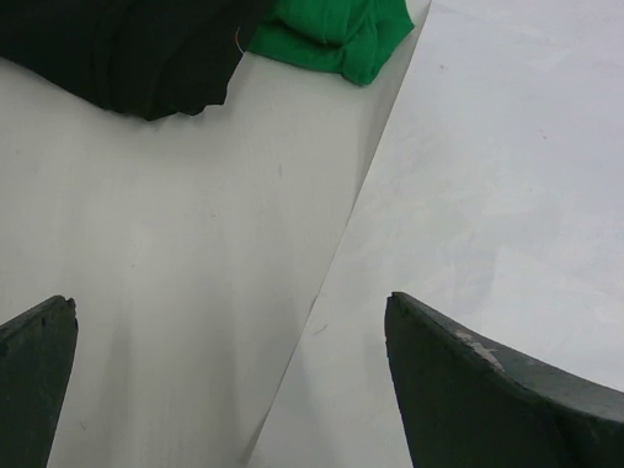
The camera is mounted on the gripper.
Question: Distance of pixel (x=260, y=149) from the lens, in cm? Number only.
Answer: 23.8

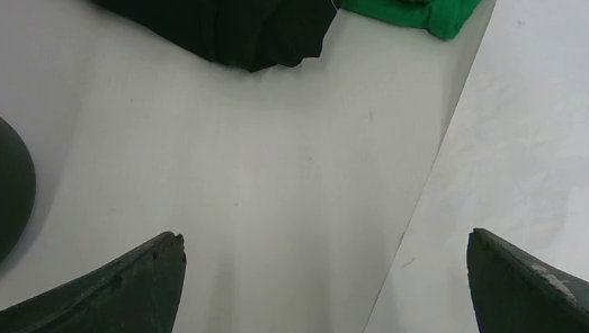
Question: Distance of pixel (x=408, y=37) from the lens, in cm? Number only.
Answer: 25.6

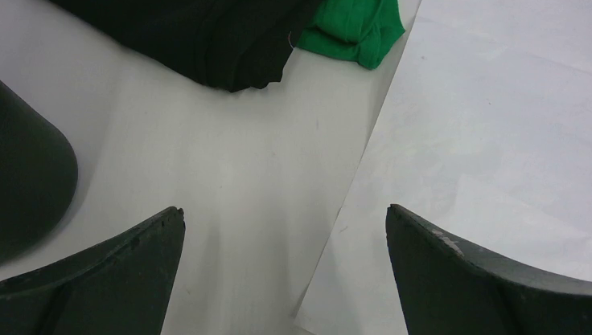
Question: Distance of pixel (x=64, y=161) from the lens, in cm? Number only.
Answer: 19.3

